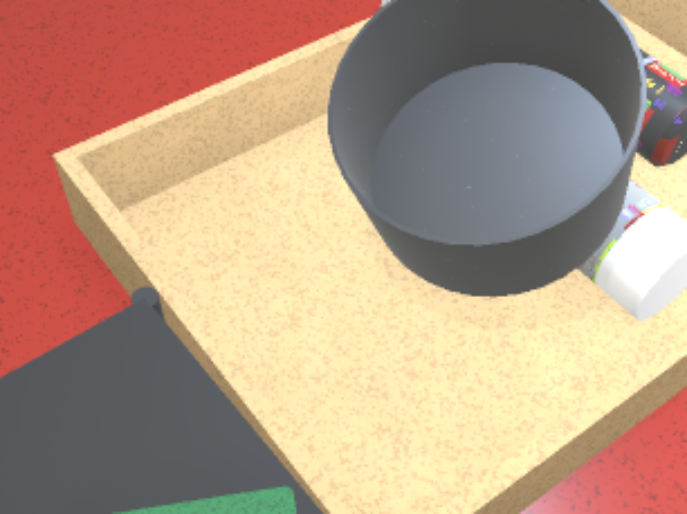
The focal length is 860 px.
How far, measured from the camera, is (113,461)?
1.126 feet

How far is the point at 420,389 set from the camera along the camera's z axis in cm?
60.6

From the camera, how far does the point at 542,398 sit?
1.982 ft

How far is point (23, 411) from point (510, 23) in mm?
445

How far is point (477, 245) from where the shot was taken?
1.702ft

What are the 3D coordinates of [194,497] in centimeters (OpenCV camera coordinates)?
(-5.9, 9.5, 33.4)

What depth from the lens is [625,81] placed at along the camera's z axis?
57.8 cm

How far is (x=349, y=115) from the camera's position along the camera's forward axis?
2.010 feet

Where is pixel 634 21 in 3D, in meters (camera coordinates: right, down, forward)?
(0.297, -0.240, 0.897)

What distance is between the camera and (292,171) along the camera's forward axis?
74.5 cm

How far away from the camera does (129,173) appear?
690mm

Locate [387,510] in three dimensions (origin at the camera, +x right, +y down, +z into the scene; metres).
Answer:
(0.028, 0.164, 0.546)

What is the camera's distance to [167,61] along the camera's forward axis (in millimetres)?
844
